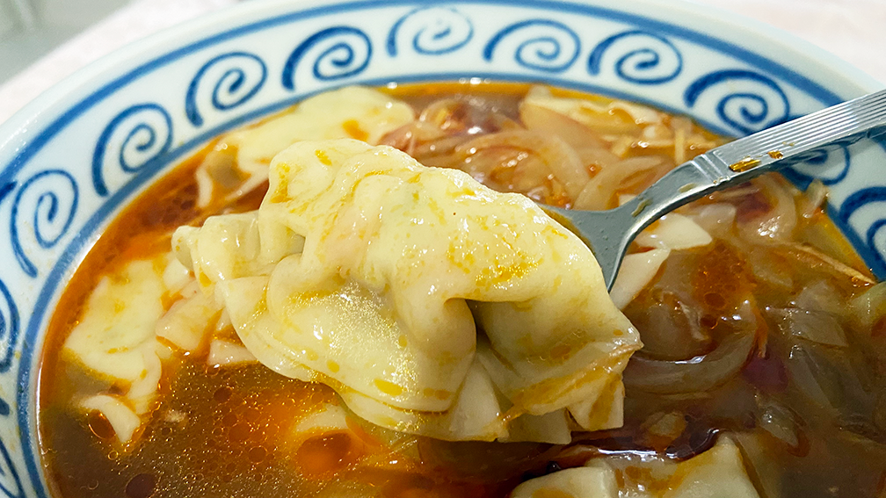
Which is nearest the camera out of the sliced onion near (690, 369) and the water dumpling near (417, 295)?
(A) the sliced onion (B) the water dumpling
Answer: (B)
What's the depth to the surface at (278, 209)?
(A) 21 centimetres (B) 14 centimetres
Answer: (B)
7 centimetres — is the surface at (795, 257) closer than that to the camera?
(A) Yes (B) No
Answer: (B)
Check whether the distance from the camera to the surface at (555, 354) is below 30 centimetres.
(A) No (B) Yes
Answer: (B)
